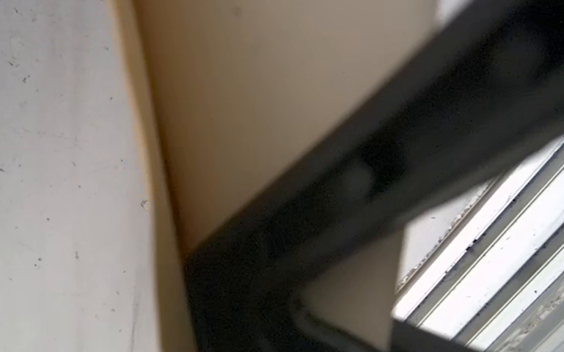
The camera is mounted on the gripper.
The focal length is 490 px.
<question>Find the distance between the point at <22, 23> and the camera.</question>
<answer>22.6 cm.</answer>
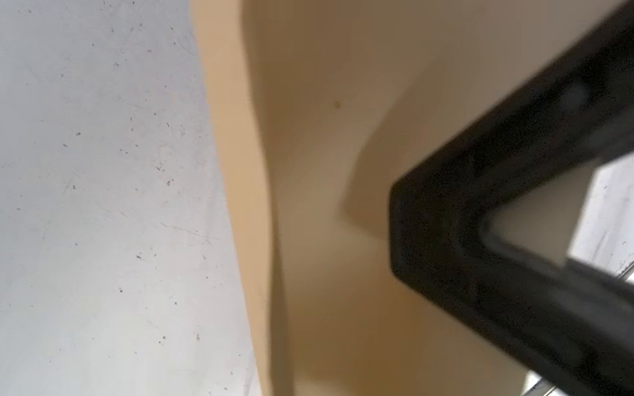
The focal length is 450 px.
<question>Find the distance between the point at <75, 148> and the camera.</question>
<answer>23.8 cm.</answer>
